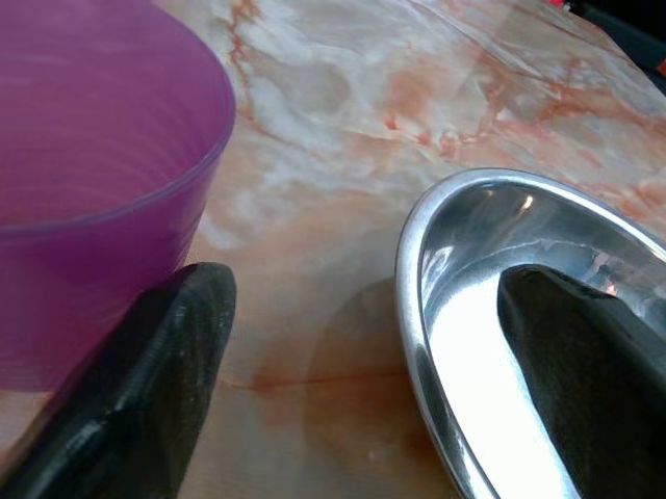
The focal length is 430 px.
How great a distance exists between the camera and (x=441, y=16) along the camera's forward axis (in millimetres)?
442

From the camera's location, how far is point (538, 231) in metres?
0.191

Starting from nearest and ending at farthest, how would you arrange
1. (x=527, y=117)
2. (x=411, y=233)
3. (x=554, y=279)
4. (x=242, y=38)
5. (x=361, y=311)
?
(x=554, y=279), (x=411, y=233), (x=361, y=311), (x=242, y=38), (x=527, y=117)

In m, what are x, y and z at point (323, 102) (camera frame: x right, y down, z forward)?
(-0.008, -0.088, 0.251)

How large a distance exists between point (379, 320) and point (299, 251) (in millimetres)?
43

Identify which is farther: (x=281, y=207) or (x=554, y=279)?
(x=281, y=207)

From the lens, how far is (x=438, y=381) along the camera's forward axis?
10.8cm

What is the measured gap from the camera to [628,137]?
1.365ft

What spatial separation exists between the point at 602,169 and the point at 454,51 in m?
0.168

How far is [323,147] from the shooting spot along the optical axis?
22.3cm

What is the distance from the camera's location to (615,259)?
194mm

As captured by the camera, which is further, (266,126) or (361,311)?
(266,126)

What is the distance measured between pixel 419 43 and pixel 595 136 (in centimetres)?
18.4

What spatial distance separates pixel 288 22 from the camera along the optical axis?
0.988 ft

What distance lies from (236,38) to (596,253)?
9.30 inches

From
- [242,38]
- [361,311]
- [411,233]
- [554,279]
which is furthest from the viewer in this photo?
[242,38]

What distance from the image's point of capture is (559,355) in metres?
0.079

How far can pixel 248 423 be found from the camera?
12.3 cm

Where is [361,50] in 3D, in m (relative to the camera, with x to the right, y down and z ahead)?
(0.019, -0.150, 0.315)

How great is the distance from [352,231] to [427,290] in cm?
4.4

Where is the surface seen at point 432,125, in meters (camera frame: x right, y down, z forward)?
(0.065, -0.083, 0.282)

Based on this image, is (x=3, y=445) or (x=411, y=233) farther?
(x=411, y=233)
